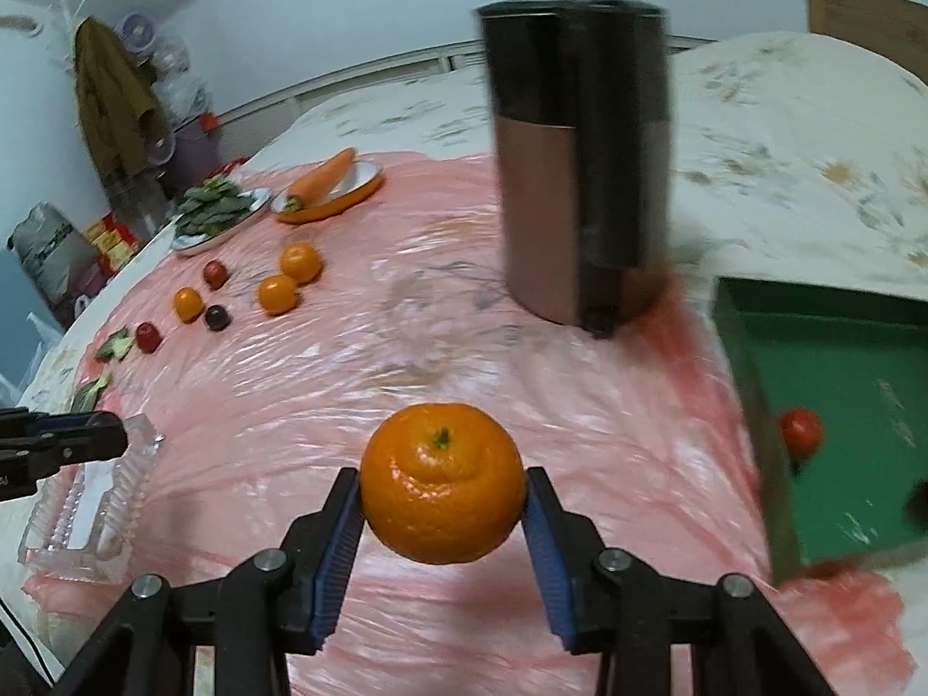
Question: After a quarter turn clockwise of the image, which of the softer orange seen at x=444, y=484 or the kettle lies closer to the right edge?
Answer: The kettle.

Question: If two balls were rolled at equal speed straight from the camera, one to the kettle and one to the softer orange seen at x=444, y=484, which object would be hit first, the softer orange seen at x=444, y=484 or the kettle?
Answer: The softer orange.

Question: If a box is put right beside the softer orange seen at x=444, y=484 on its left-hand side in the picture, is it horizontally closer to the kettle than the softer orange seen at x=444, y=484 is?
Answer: No.

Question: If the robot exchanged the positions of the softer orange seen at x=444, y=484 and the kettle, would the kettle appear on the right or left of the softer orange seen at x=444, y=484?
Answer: Left.

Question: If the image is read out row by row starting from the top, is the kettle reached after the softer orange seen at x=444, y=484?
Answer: No.

